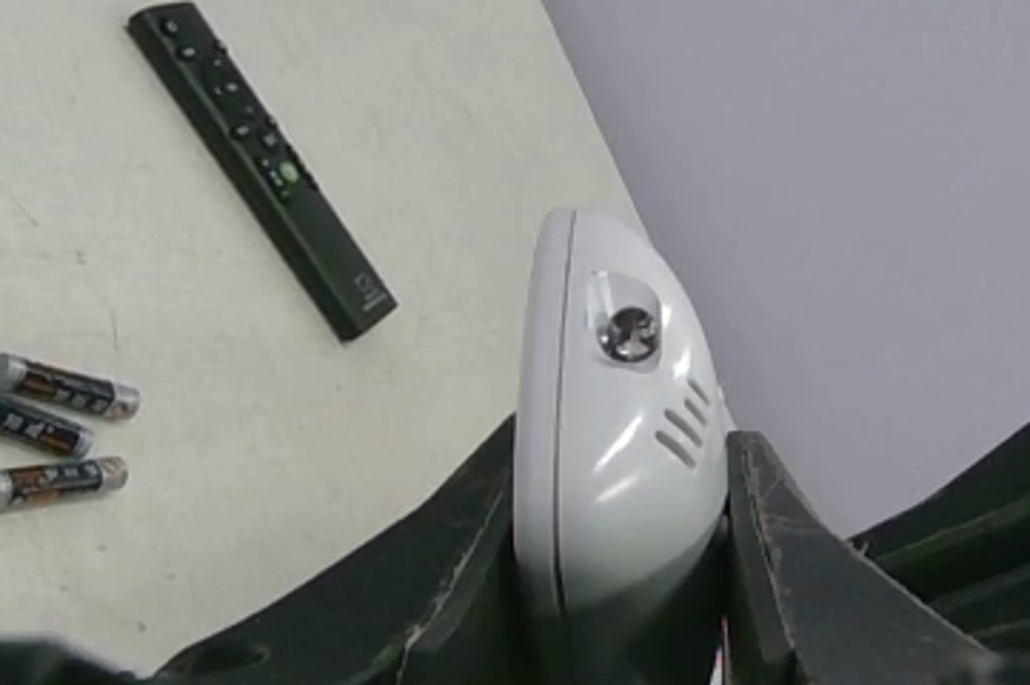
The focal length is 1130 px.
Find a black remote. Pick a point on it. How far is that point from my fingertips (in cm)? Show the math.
Where the fingertips would meet: at (638, 447), depth ≈ 14.9 cm
Black remote: at (178, 41), depth ≈ 43.6 cm
Ahead = object depth - fingertip depth = 43.6 - 14.9 = 28.7 cm
Right of the fingertips ≈ -18.9 cm
Down from the fingertips ≈ -12.5 cm
Total distance = sqrt(ahead^2 + right^2 + down^2) = sqrt(28.7^2 + (-18.9)^2 + (-12.5)^2) = 36.6 cm
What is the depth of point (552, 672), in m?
0.111
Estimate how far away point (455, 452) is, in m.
0.497
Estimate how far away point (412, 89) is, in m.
0.633
